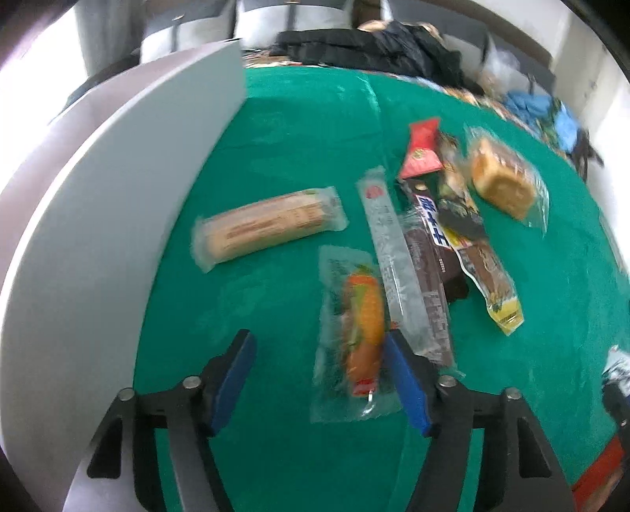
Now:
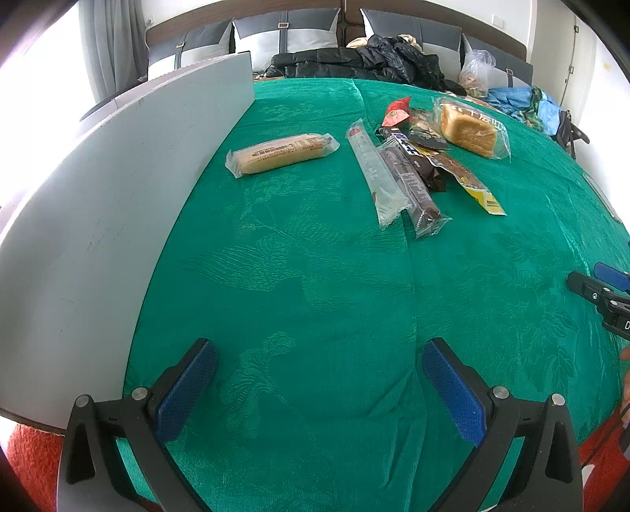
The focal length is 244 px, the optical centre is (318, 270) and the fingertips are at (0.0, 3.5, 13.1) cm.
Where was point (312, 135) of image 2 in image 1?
[311, 195]
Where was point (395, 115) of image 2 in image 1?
[422, 157]
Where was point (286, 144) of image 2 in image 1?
[274, 216]
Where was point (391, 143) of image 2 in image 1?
[416, 220]
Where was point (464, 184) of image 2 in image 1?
[491, 303]
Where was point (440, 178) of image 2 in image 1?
[464, 283]
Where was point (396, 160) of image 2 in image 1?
[420, 262]
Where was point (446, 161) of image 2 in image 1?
[478, 258]
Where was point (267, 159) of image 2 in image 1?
[249, 244]
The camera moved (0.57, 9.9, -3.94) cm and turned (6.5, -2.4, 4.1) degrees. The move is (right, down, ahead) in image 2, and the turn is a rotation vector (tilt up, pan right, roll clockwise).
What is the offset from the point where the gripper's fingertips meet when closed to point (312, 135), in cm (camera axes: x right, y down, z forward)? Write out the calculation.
Same point in image 1: (311, 195)
Lens distortion: too large to triangulate
Depth by eye ≈ 20.9 cm
Right of the camera ≈ -0.7 cm
Down from the camera ≈ -13.1 cm
Offset = (right, down, depth) - fingertips = (-0.7, -13.1, 20.9) - (0.0, 3.5, 13.1) = (-0.7, -16.6, 7.8) cm
If I closed now, would that point be between the fingertips? no
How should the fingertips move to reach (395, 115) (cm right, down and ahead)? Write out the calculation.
Same point in image 1: (422, 157)
Lens distortion: too large to triangulate
Depth by eye ≈ 24.0 cm
Right of the camera ≈ 9.2 cm
Down from the camera ≈ -18.8 cm
Offset = (right, down, depth) - fingertips = (9.2, -18.8, 24.0) - (0.0, 3.5, 13.1) = (9.2, -22.3, 10.9) cm
If I closed now, would that point be between the fingertips? no
